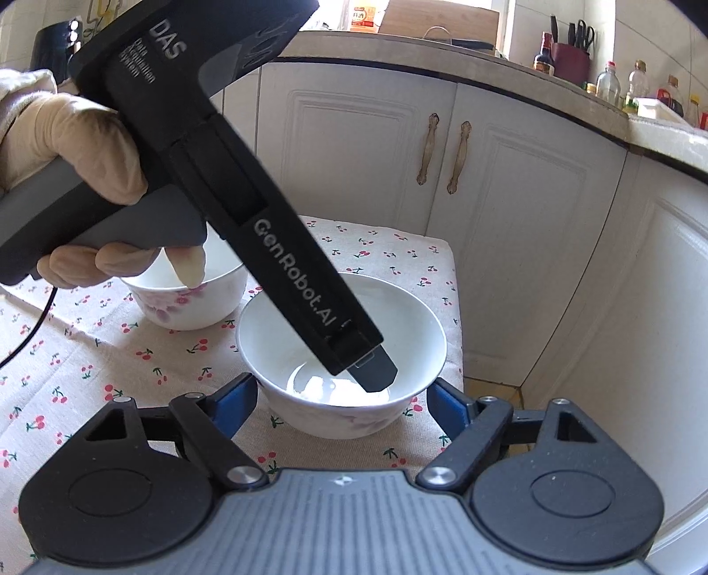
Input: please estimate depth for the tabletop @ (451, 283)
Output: About 318mm from the camera.
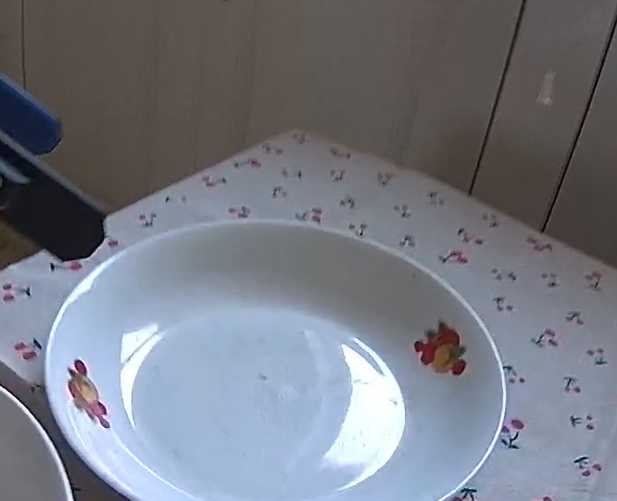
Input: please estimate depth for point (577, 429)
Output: About 291mm from the camera.
